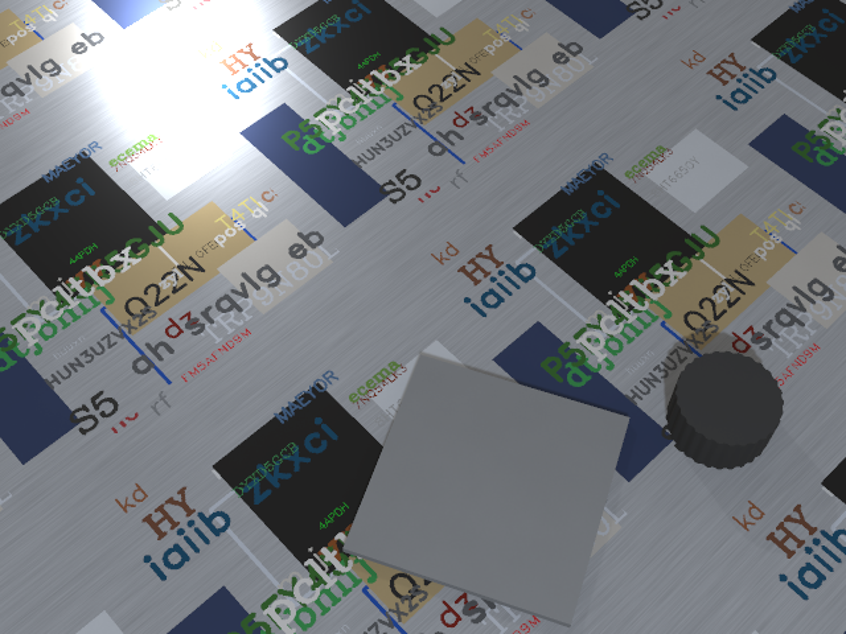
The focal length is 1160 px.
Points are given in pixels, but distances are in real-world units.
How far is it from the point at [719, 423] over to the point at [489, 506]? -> 9.0 cm
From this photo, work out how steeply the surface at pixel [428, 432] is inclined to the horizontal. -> 0°
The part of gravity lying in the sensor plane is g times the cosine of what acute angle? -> 58°
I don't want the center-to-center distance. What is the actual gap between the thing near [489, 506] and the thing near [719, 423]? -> 1.5 cm
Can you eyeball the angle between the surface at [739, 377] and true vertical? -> 90°
